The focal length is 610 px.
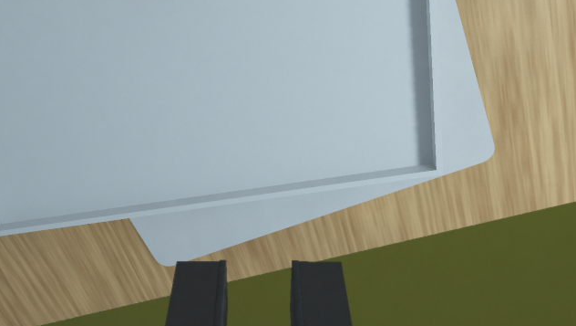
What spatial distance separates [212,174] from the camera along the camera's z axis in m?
0.374

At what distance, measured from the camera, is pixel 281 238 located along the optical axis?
0.404 m

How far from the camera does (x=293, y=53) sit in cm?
33.6

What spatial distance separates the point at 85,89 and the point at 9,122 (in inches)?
2.07

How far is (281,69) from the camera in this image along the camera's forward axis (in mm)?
340

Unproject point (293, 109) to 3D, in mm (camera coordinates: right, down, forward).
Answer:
(3, -31, 353)

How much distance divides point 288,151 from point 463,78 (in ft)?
0.359

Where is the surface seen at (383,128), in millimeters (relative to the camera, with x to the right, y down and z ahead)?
(56, -21, 360)

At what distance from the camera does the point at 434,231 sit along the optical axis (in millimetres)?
404

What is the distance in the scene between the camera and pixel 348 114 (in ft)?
1.166

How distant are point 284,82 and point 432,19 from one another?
0.285 ft

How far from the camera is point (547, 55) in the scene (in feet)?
1.130

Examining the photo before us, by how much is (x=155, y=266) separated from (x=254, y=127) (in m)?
0.129

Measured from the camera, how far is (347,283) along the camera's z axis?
3.978 feet
